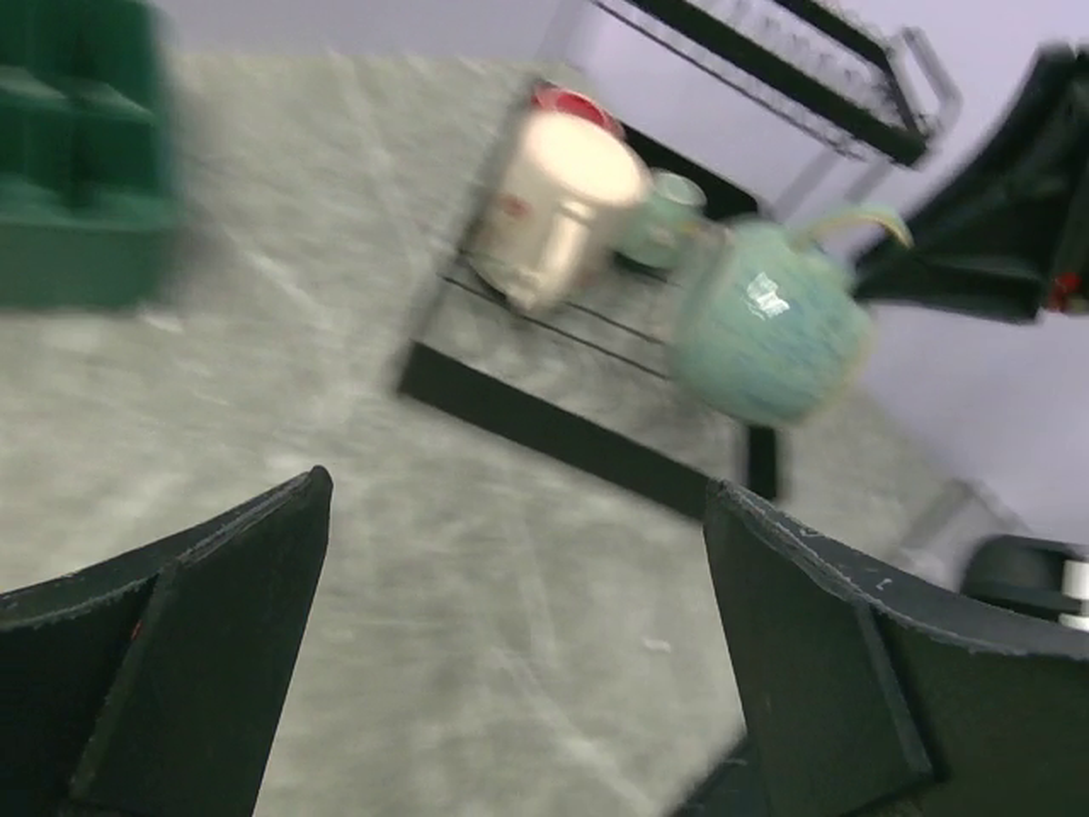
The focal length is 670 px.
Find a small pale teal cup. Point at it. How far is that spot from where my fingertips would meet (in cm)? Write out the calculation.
Where the fingertips would meet: at (515, 492), depth ≈ 14.9 cm
Small pale teal cup: at (655, 239), depth ≈ 61.3 cm
Forward = object depth - fingertip depth = 61.3 - 14.9 = 46.4 cm
Right of the fingertips ≈ 11.1 cm
Down from the fingertips ≈ -17.8 cm
Distance = √(forward² + right² + down²) = √(46.4² + 11.1² + (-17.8)²) = 50.9 cm
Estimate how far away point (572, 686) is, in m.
0.399
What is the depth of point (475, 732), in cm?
36.3
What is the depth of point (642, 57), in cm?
82.4
